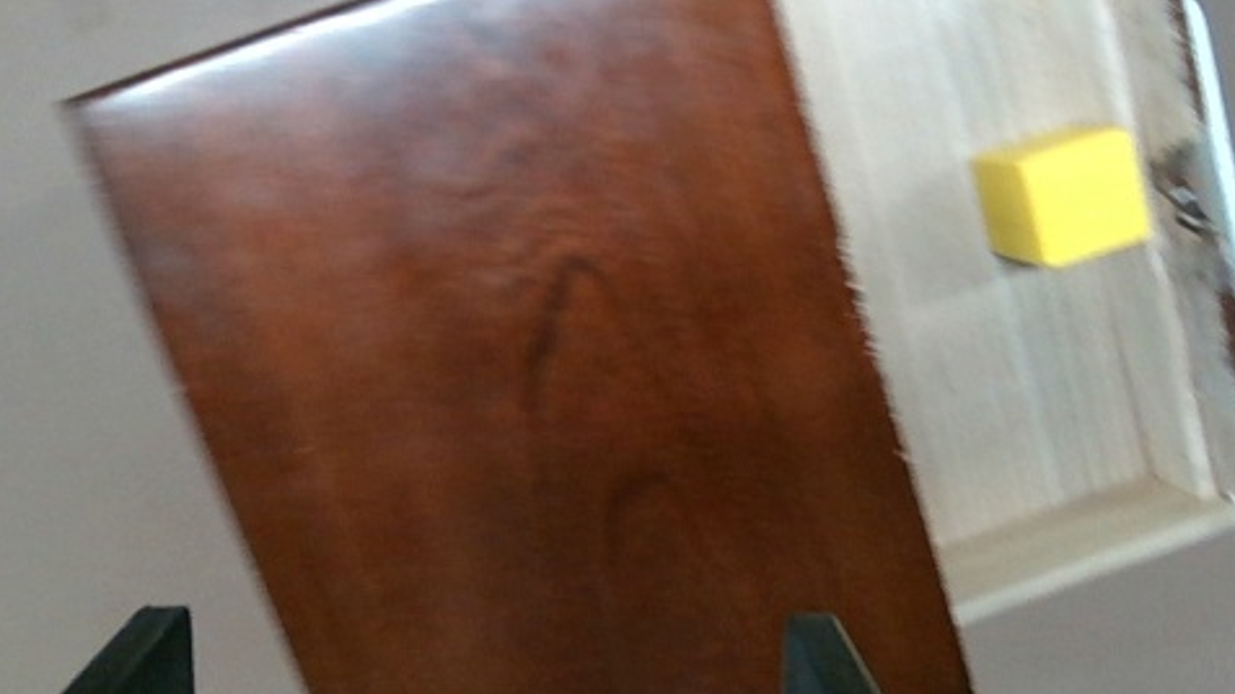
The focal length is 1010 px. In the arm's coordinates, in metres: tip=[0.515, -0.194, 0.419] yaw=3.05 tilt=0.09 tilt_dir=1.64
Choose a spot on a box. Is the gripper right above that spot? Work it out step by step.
Box: at (521, 376)
Spot straight below the gripper: (518, 321)
Error right in the picture ≈ 0.001 m
Error up in the picture ≈ -0.021 m
Picture right, in the arm's axes = (cos(yaw), sin(yaw)) = (cos(3.05), sin(3.05)) = (-0.996, 0.091)
Picture up, in the arm's axes = (-sin(yaw), cos(yaw)) = (-0.091, -0.996)
Move = error right × picture right + error up × picture up = 0.001 × (-0.996, 0.091) + (-0.021) × (-0.091, -0.996) = (0.001, 0.021) m
New position = tip + move = (0.515, -0.194) + (0.001, 0.021) = (0.516, -0.173) m
Distance to move = √(0.001² + 0.021²) = 0.021 m
Lined up (within 0.02 m)? 0.021 ≥ 0.02, so no
